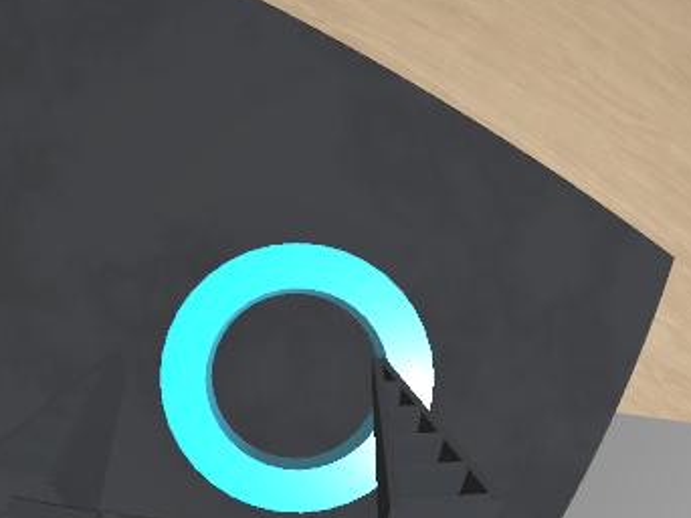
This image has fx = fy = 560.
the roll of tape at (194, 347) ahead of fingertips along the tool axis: 0.07 meters
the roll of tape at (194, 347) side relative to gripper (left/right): left
